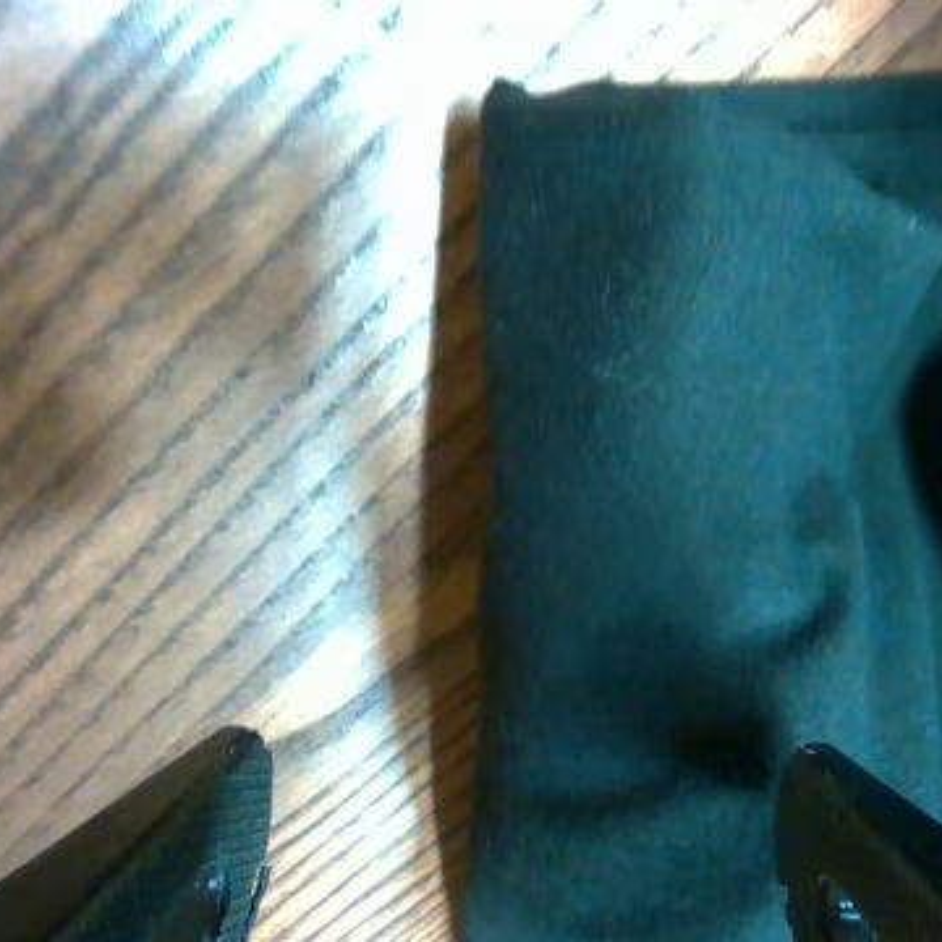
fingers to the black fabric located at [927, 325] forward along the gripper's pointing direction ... 5.9 cm
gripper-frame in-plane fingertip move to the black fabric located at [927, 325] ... Right: 6.3 cm / up: 3.5 cm
